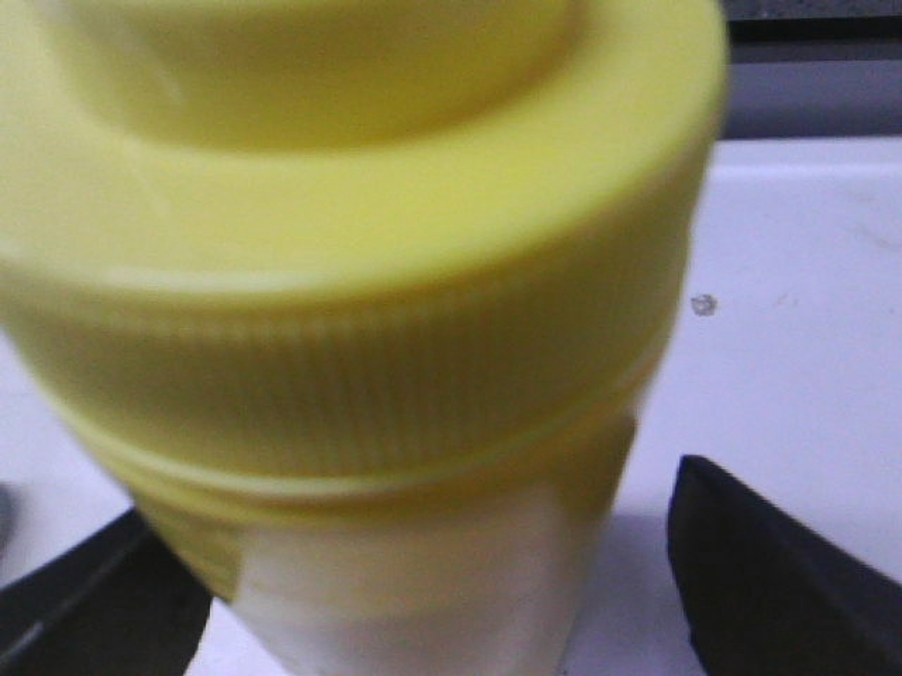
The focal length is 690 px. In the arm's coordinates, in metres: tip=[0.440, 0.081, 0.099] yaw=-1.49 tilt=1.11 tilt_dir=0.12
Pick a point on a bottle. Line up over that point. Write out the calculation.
Bottle: at (343, 257)
Going straight down, the gripper lands at: (472, 556)
Error right in the picture ≈ -0.018 m
Error up in the picture ≈ 0.037 m
Picture right, in the arm's axes = (cos(yaw), sin(yaw)) = (cos(-1.49), sin(-1.49)) = (0.081, -0.997)
Picture up, in the arm's axes = (-sin(yaw), cos(yaw)) = (0.997, 0.081)
Move = error right · picture right + error up · picture up = -0.018 · (0.081, -0.997) + 0.037 · (0.997, 0.081) = (0.035, 0.021) m
Target = tip + move = (0.440, 0.081) + (0.035, 0.021) = (0.475, 0.102) m
Length of the move = √(0.035² + 0.021²) = 0.041 m
Lined up before the move (within 0.02 m)? 0.041 ≥ 0.02, so no
